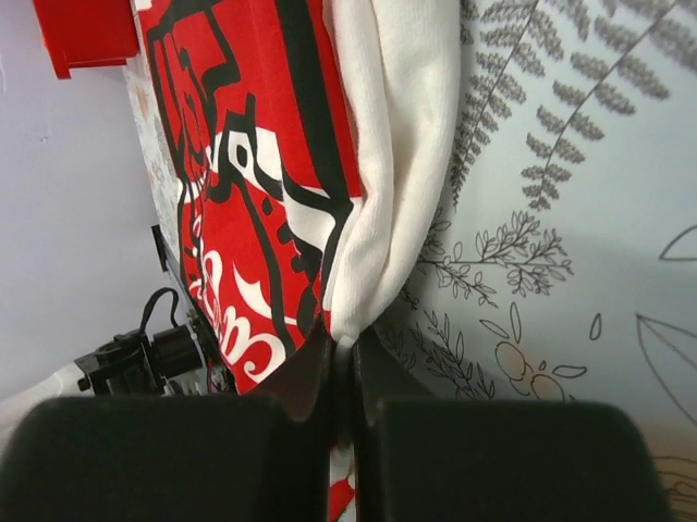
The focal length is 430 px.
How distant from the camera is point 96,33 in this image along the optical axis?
394 mm

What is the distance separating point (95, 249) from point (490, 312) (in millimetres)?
783

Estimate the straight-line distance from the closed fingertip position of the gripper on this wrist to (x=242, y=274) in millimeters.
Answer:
62

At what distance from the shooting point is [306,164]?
0.350 feet

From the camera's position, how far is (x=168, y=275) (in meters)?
0.816

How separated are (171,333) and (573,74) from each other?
54.6 cm

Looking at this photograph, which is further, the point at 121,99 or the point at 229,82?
the point at 121,99

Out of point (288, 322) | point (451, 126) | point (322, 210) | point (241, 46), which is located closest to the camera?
point (451, 126)

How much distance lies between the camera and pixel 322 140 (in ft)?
0.331

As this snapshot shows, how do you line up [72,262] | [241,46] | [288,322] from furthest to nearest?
[72,262] > [288,322] > [241,46]

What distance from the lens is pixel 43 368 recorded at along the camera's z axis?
0.759 meters

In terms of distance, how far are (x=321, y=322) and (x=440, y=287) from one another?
0.038m

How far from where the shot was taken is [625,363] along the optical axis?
0.251 feet

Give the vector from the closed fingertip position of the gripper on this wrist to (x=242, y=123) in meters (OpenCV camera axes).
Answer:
(-0.036, -0.070, 0.002)

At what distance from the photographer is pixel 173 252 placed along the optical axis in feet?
2.108

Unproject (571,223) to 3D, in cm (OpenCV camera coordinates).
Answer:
(4.1, -0.8, 7.8)

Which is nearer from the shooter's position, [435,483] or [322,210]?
[435,483]

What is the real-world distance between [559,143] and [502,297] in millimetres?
37

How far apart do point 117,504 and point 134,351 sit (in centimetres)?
52.7

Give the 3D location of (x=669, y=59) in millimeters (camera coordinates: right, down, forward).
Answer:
(45, -29, 59)

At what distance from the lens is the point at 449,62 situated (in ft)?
0.286

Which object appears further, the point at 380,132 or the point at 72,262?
the point at 72,262

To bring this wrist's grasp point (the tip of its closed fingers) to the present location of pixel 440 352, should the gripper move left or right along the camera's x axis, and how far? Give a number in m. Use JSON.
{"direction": "right", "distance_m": 0.028}

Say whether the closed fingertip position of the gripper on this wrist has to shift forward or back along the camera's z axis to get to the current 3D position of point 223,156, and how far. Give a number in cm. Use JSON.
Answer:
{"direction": "forward", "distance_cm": 2.6}

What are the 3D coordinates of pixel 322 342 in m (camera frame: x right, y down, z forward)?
(-0.007, 0.020, 0.112)

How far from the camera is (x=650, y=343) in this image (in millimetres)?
72
